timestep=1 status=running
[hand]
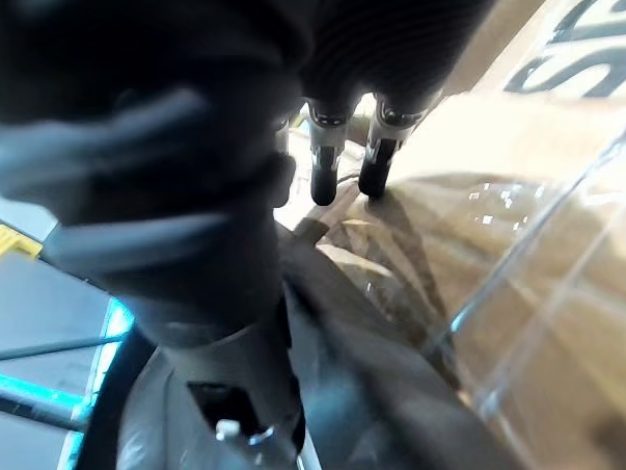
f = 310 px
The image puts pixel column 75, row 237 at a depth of 54 millimeters.
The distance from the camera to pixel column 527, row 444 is 97 millimeters.
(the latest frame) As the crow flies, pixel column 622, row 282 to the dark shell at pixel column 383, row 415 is 91 millimeters.
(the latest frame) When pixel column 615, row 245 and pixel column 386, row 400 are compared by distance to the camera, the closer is pixel column 386, row 400.
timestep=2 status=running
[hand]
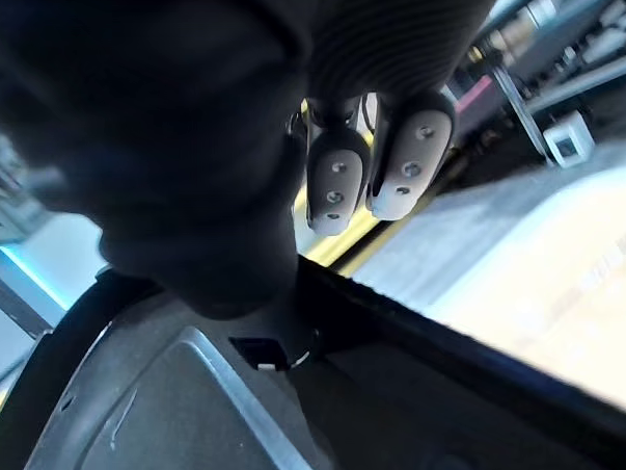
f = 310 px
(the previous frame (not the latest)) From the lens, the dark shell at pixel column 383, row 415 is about 89 millimeters away.
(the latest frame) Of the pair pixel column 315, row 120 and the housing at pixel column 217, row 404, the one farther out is the housing at pixel column 217, row 404.
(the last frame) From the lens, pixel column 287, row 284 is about 88 millimeters away.
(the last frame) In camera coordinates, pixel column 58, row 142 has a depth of 49 millimeters.
